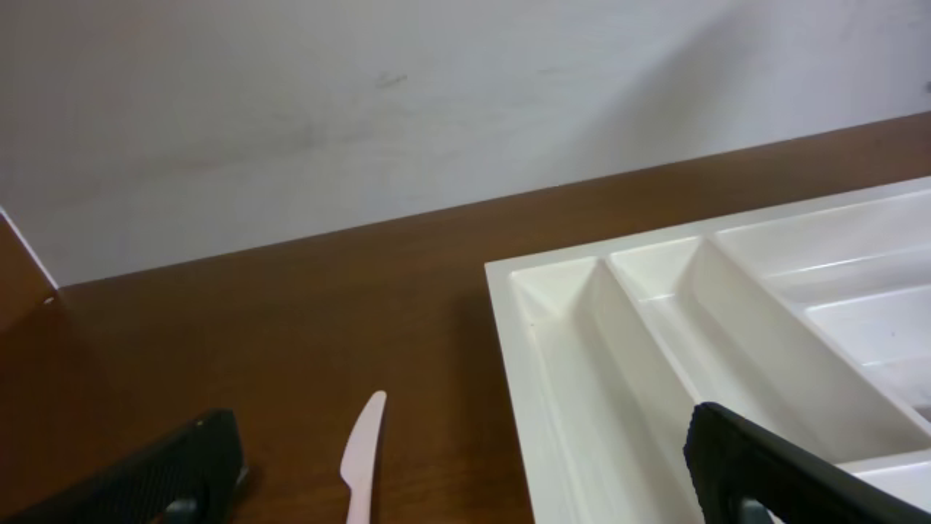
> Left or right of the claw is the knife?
left
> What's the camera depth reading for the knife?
0.298 meters
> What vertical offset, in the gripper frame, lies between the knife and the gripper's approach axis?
down by 0.176 meters
